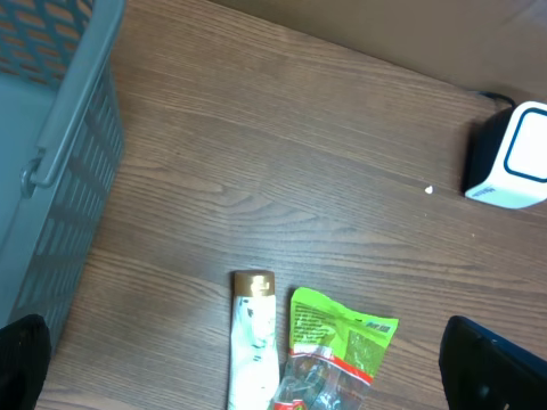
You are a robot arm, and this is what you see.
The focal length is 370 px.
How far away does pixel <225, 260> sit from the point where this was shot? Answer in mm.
464 mm.
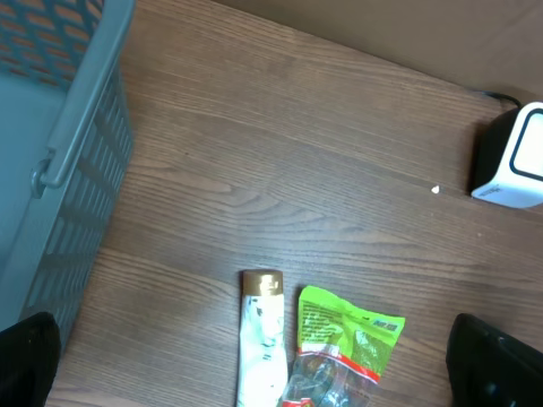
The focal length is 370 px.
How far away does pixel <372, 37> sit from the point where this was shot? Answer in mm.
524 mm.
